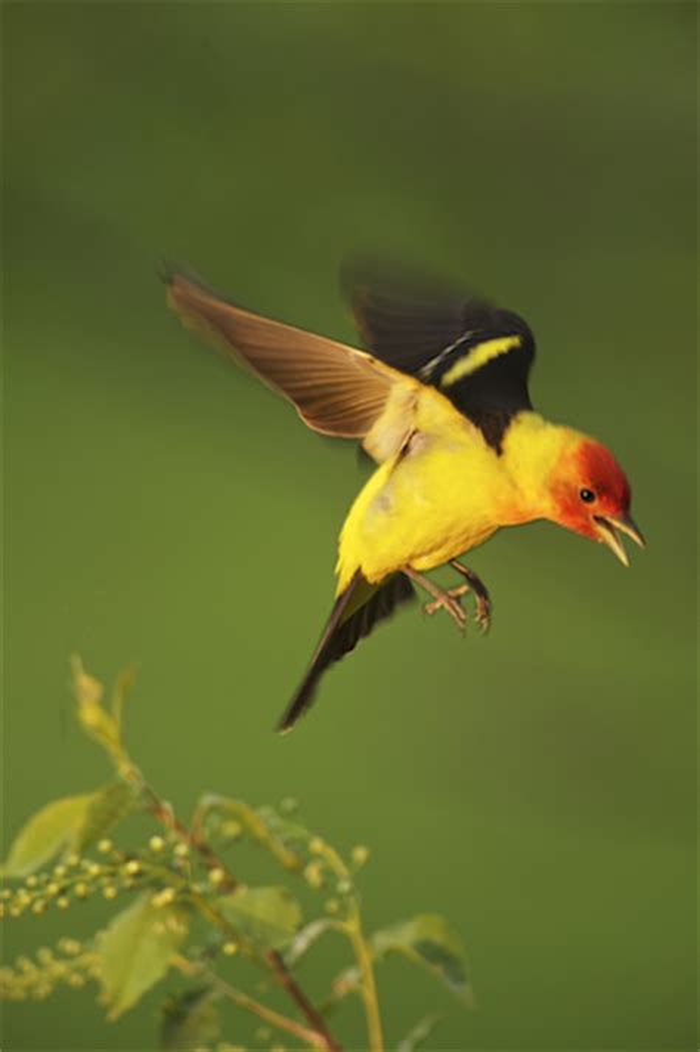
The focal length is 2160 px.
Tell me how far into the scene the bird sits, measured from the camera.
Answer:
71 centimeters.
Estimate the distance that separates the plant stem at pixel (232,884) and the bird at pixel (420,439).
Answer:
16 centimeters.
